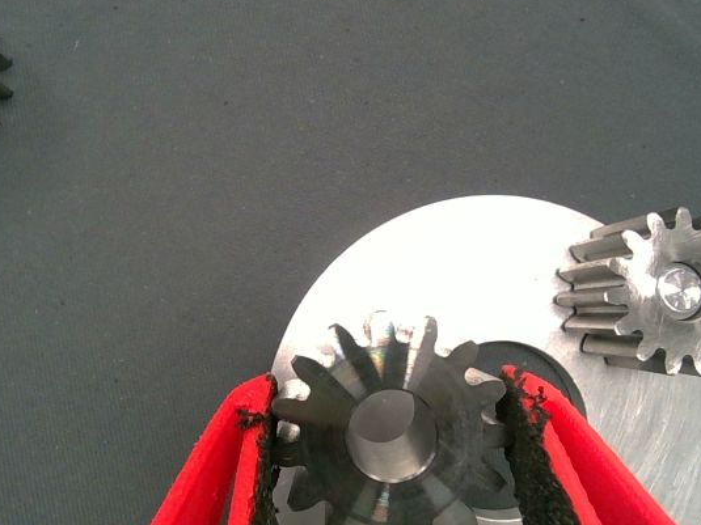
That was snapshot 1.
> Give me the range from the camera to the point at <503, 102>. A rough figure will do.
The image puts the point at <503, 102> at a depth of 17 cm.
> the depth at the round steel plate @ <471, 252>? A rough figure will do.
The camera sees the round steel plate @ <471, 252> at a depth of 15 cm.
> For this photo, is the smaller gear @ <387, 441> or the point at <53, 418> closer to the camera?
Of the smaller gear @ <387, 441> and the point at <53, 418>, the lower depth value goes to the smaller gear @ <387, 441>.
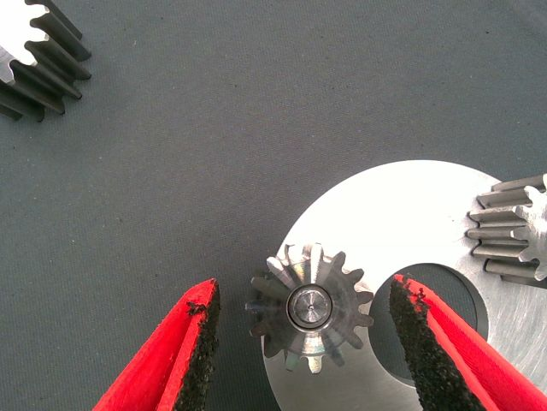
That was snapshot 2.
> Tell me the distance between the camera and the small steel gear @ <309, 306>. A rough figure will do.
Looking through the camera, the small steel gear @ <309, 306> is about 10 cm away.
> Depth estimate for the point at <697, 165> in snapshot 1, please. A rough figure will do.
Along the camera's viewing axis, the point at <697, 165> in snapshot 1 is 17 cm out.
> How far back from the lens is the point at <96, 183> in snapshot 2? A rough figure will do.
Looking through the camera, the point at <96, 183> in snapshot 2 is about 15 cm away.
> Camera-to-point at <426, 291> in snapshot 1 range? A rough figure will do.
Along the camera's viewing axis, the point at <426, 291> in snapshot 1 is 15 cm out.
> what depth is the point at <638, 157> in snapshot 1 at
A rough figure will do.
From the look of it, the point at <638, 157> in snapshot 1 is 17 cm from the camera.
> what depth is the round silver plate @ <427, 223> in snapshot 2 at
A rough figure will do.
The camera is separated from the round silver plate @ <427, 223> in snapshot 2 by 14 cm.
